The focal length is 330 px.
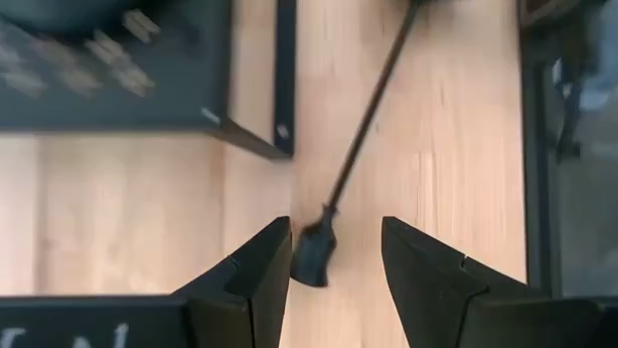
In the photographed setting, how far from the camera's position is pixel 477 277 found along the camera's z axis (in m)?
0.065

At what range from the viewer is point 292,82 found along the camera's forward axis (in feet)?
0.727

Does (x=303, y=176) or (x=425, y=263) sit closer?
(x=425, y=263)

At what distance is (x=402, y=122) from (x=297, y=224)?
0.317ft

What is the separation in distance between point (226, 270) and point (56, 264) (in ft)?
0.769

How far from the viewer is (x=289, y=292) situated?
8.48 inches

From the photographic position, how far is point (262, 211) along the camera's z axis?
0.220m

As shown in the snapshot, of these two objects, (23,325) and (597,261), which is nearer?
(23,325)

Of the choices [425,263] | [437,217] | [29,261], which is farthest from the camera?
[29,261]

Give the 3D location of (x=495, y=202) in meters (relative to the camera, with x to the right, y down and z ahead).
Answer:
(0.120, 0.018, 0.208)

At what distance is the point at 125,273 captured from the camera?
0.225 meters

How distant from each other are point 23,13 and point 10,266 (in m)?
0.232

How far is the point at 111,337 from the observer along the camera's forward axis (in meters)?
0.036

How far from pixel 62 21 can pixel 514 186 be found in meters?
0.237

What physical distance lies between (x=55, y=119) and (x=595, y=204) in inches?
10.97

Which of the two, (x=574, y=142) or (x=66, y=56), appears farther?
(x=574, y=142)

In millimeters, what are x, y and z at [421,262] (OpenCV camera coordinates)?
(26, 21, 76)

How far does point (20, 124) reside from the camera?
0.297ft

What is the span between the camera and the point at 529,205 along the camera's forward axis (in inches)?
8.10

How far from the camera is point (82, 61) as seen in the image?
89mm

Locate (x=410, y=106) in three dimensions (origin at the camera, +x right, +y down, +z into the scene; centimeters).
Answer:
(6.7, -4.5, 21.6)

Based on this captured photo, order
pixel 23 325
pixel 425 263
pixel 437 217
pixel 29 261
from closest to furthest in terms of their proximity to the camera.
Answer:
pixel 23 325
pixel 425 263
pixel 437 217
pixel 29 261

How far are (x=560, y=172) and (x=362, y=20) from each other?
16.1cm
